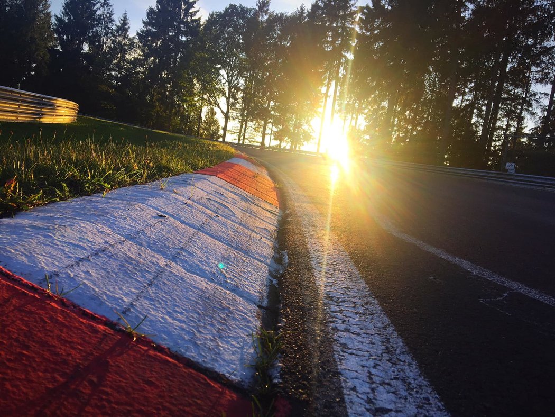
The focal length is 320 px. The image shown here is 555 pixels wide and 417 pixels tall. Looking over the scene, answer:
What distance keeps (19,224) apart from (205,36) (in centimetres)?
5179

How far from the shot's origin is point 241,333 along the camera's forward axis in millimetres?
1711

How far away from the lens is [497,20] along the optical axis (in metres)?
23.2

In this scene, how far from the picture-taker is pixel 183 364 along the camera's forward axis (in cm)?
134

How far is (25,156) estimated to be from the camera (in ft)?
12.5

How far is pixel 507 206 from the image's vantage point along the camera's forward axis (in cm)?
752

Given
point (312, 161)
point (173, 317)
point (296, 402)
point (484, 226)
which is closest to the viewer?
point (296, 402)

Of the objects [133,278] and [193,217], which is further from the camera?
[193,217]

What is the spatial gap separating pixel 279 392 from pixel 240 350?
1.05ft

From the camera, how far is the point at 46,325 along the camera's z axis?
1.28m

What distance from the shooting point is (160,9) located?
172ft

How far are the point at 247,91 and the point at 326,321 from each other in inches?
1983

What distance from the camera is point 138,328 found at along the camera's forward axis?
1479 millimetres

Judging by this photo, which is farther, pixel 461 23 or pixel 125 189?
pixel 461 23

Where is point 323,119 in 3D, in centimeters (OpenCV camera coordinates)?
(649, -1257, 4600)

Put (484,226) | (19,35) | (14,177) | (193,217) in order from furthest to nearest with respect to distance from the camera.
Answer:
(19,35) → (484,226) → (193,217) → (14,177)

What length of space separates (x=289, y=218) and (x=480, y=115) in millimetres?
43519

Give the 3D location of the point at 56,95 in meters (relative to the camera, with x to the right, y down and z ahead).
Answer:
(-33.85, -17.27, 49.56)

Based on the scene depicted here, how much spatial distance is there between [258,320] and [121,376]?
858 mm

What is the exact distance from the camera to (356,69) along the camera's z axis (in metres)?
31.8

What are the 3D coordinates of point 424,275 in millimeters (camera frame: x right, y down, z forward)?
(1291, 593, 2850)

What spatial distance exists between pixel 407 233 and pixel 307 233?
151cm

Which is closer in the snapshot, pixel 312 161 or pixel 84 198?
pixel 84 198
